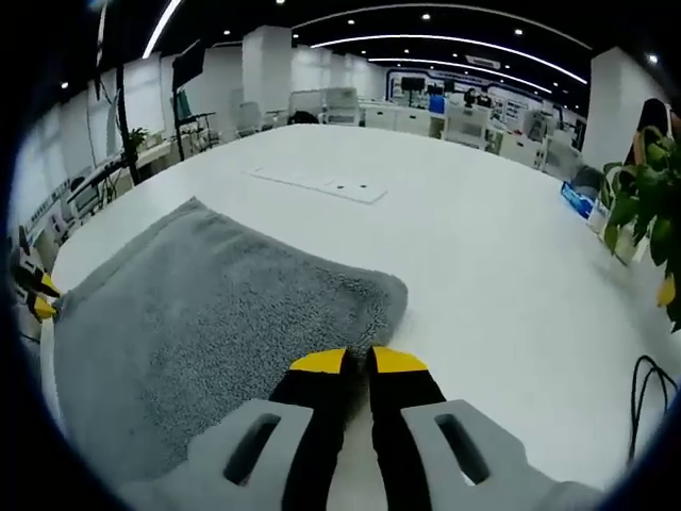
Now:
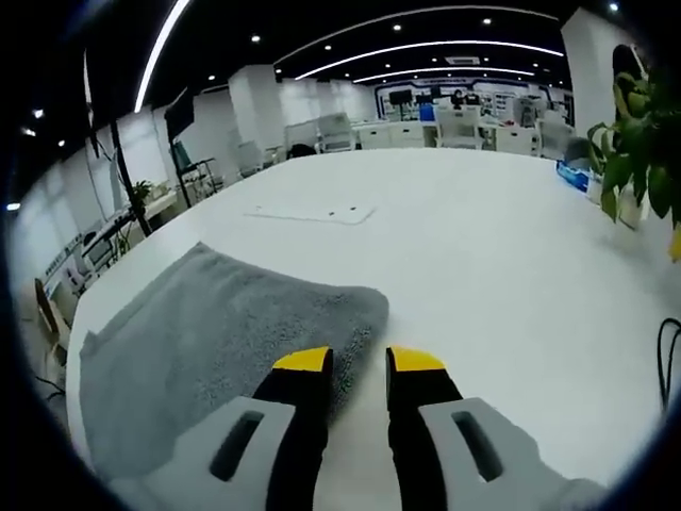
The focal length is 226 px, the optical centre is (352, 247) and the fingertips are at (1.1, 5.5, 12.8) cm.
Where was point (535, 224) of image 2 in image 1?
[539, 239]
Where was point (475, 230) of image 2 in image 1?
[485, 233]
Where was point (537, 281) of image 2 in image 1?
[537, 294]
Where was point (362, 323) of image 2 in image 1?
[379, 314]
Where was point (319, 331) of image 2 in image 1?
[333, 317]
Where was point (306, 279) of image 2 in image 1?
[317, 255]
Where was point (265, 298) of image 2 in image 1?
[269, 272]
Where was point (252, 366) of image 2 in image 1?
[256, 352]
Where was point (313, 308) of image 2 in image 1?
[325, 290]
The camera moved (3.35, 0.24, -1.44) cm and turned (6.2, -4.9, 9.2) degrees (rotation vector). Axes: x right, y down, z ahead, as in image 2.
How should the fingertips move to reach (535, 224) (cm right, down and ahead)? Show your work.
In image 1: (539, 239)
Lens distortion: too large to triangulate
Depth ~ 22.6 cm
Right of the camera ~ 24.4 cm
Down from the camera ~ -3.2 cm
From the fingertips = (right, down, depth) - fingertips = (24.4, -3.2, 22.6) - (1.1, 5.5, 12.8) = (23.3, -8.7, 9.8) cm
Between the fingers? no
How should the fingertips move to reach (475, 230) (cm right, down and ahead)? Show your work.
In image 1: (485, 233)
Lens distortion: too large to triangulate
Depth ~ 24.1 cm
Right of the camera ~ 14.6 cm
Down from the camera ~ -2.1 cm
From the fingertips = (right, down, depth) - fingertips = (14.6, -2.1, 24.1) - (1.1, 5.5, 12.8) = (13.5, -7.6, 11.3) cm
Between the fingers? no
